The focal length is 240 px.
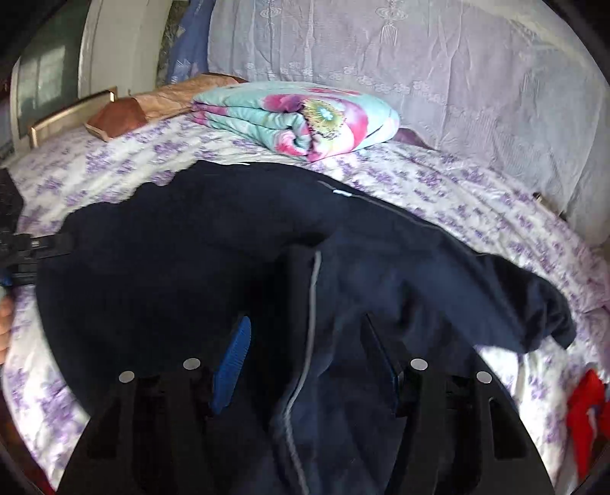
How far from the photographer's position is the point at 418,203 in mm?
398

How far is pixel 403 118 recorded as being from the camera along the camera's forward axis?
23.45 inches

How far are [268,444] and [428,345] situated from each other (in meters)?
0.149

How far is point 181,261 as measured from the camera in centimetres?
17.9

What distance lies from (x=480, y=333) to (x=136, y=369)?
31.0 centimetres

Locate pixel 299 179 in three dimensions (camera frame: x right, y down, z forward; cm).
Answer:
(-1.0, -10.0, 28.3)

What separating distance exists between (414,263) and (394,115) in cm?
56.1

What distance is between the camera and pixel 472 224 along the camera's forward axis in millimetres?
407

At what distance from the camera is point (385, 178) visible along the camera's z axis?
437 mm

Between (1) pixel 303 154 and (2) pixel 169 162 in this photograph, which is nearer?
(2) pixel 169 162

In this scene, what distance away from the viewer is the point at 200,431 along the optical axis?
0.149ft

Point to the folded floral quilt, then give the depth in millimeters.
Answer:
(297, 118), 367 millimeters

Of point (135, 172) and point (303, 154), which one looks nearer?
point (135, 172)

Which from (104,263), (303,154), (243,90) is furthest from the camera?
(243,90)

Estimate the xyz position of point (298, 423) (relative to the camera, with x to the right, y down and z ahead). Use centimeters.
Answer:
(-0.5, 9.5, 11.1)

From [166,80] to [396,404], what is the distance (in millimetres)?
1695

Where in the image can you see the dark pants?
[191,248]

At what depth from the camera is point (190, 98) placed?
521 mm

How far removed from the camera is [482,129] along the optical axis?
44.7 cm
